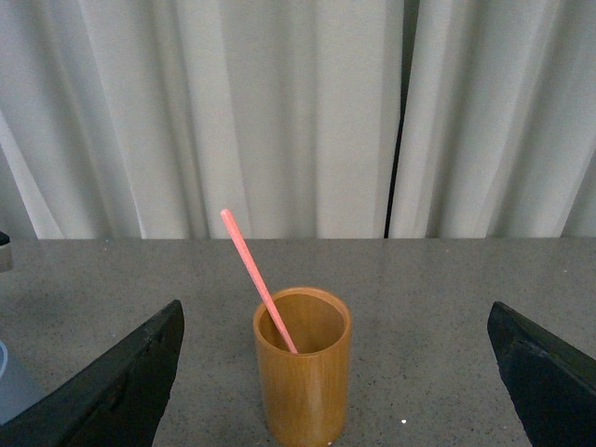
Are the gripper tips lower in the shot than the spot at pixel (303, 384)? No.
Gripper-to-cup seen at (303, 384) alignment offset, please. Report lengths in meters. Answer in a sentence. 0.005 m left and 0.182 m down should do it.
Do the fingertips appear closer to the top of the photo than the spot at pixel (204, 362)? Yes.
